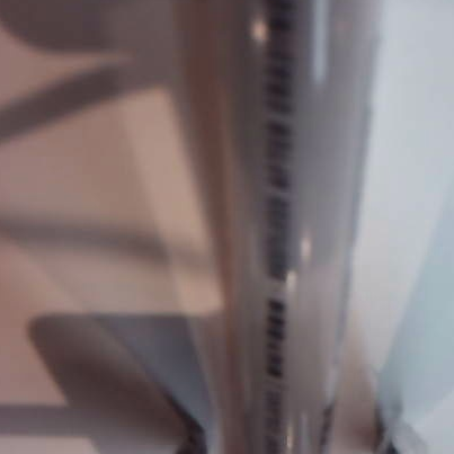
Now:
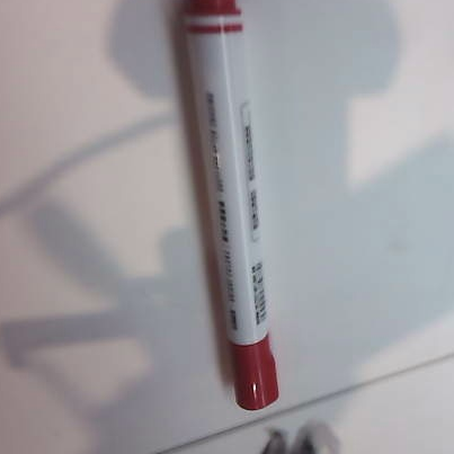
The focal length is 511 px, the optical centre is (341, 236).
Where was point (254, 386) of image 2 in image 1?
out of view
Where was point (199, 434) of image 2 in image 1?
out of view
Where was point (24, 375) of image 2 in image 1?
out of view
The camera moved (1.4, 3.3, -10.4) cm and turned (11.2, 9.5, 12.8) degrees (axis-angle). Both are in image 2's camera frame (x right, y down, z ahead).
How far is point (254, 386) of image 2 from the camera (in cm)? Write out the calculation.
Match in image 1: out of view, so can't triangulate
Estimated depth ~ 19.4 cm
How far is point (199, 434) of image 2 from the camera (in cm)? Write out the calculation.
Match in image 1: out of view, so can't triangulate
Estimated depth ~ 21.6 cm
